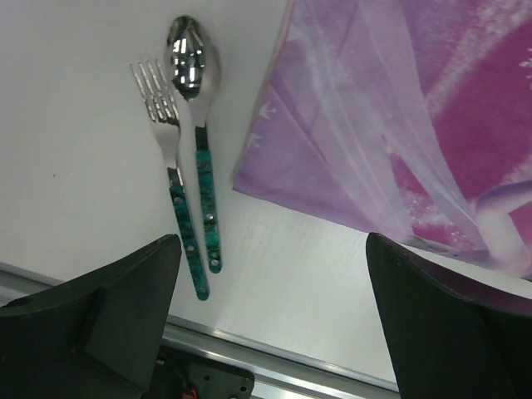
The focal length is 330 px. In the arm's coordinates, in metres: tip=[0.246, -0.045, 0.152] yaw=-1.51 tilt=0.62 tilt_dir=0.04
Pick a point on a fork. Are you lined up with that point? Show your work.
Fork: at (150, 78)
Going straight down, the gripper lands at: (271, 183)
Offset right in the picture: about -0.097 m
Offset up in the picture: about 0.087 m
Picture right, in the arm's axes = (cos(yaw), sin(yaw)) = (cos(-1.51), sin(-1.51)) = (0.061, -0.998)
Picture up, in the arm's axes = (-sin(yaw), cos(yaw)) = (0.998, 0.061)
Move = offset right * picture right + offset up * picture up = -0.097 * (0.061, -0.998) + 0.087 * (0.998, 0.061) = (0.081, 0.102) m
Goal = tip + move = (0.246, -0.045) + (0.081, 0.102) = (0.327, 0.057) m
Distance to move = sqrt(0.081^2 + 0.102^2) = 0.130 m
Lined up (within 0.02 m)? 0.130 >= 0.02, so no
